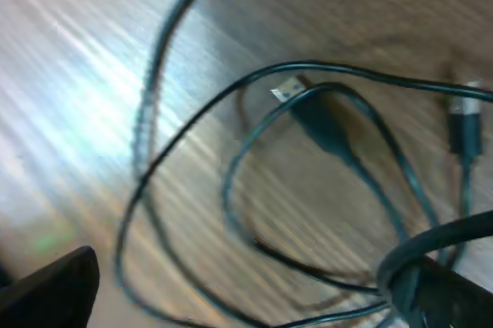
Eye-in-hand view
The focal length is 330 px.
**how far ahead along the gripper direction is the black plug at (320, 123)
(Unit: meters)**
0.072 meters

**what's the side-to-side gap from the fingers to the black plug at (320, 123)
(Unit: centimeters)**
right: 3.2 centimeters

